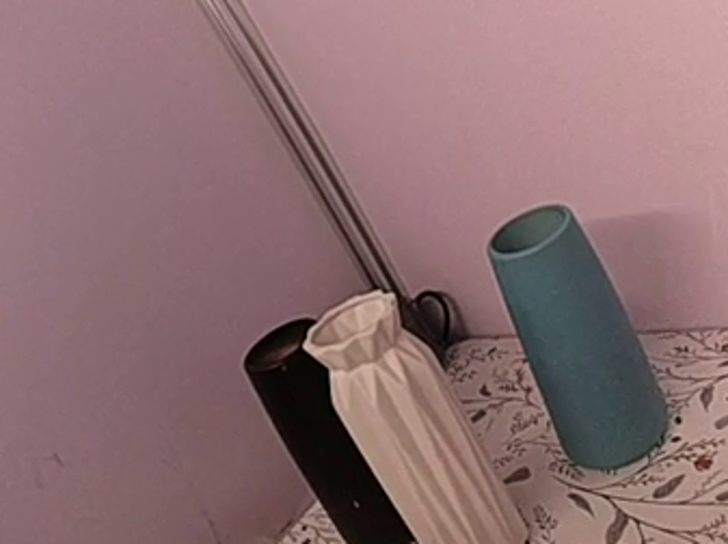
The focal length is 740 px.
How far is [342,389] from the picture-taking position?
0.491 m

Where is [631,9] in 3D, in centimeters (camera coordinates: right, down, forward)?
(22.0, -21.1, 54.8)

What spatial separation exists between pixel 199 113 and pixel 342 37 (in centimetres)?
17.9

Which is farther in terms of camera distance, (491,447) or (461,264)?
(461,264)

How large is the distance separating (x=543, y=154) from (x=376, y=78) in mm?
193

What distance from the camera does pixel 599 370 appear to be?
541mm

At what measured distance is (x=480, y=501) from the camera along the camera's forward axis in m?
0.518

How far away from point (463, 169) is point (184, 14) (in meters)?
0.359

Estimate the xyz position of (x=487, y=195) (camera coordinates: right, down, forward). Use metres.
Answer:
(0.128, -0.079, 0.757)

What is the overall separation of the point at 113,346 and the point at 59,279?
0.087 meters

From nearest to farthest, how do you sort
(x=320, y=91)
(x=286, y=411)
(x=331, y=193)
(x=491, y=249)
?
(x=491, y=249) → (x=286, y=411) → (x=320, y=91) → (x=331, y=193)

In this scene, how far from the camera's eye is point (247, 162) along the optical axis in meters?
0.828

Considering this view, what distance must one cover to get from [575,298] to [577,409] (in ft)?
0.320

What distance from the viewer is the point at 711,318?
66.5 centimetres

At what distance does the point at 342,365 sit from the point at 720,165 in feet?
1.200

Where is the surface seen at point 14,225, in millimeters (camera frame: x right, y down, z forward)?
(-331, -46, 644)

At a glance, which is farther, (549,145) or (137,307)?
(137,307)

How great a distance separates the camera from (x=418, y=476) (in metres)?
0.502

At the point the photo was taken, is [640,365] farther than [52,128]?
No

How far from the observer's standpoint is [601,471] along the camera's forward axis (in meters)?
0.588

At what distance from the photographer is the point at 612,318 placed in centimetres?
53.8

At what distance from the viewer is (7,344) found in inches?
24.82

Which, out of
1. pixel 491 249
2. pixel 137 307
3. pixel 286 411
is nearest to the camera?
pixel 491 249
